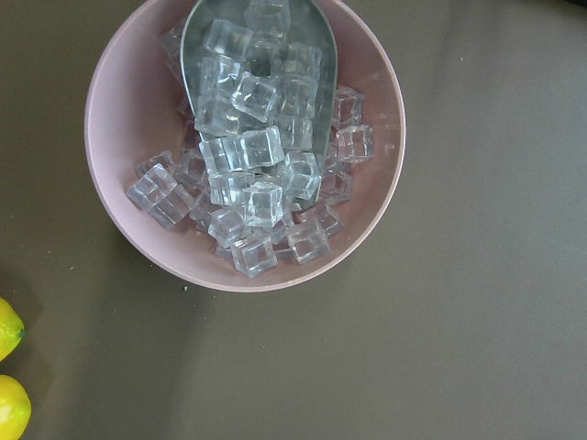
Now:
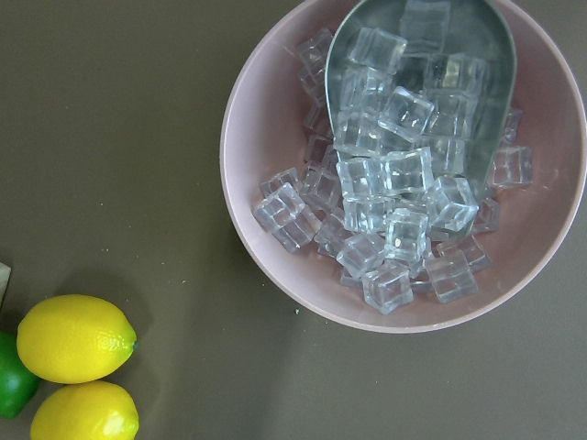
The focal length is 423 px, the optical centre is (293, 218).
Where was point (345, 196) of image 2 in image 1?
[210, 173]
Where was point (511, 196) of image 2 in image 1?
[361, 169]
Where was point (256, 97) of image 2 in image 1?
[120, 83]
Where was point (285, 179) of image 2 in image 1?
[158, 160]
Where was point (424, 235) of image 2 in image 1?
[280, 204]
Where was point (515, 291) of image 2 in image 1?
[354, 246]
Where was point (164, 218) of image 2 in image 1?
[48, 207]
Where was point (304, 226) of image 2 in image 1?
[178, 204]
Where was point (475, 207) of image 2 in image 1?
[318, 177]
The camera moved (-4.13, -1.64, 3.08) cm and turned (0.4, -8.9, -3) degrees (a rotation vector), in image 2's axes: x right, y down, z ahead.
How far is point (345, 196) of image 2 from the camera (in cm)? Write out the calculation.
In image 1: (210, 173)
Lens distortion: small
With the camera's turn undone = (210, 173) rotated by (-0.4, 8.9, 3) degrees = (279, 174)
Parallax in x = 279 - 345 = -66 px
Pixels from centre = 279 - 293 = -14 px
Depth = (focal length · move right - pixels from centre · move ahead) / parallax = (423 · (-4.13) - (-14) · 3.08) / (-66) = (-1746.99 - (-43.12)) / (-66) = -1703.87 / (-66) = 25.8 cm
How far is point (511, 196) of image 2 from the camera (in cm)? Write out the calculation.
In image 1: (361, 169)
Lens distortion: small
With the camera's turn undone = (361, 169) rotated by (-0.4, 8.9, 3) degrees = (433, 176)
Parallax in x = 433 - 511 = -78 px
Pixels from centre = 433 - 293 = 140 px
Depth = (focal length · move right - pixels from centre · move ahead) / parallax = (423 · (-4.13) - 140 · 3.08) / (-78) = (-1746.99 - 431.2) / (-78) = -2178.19 / (-78) = 27.9 cm
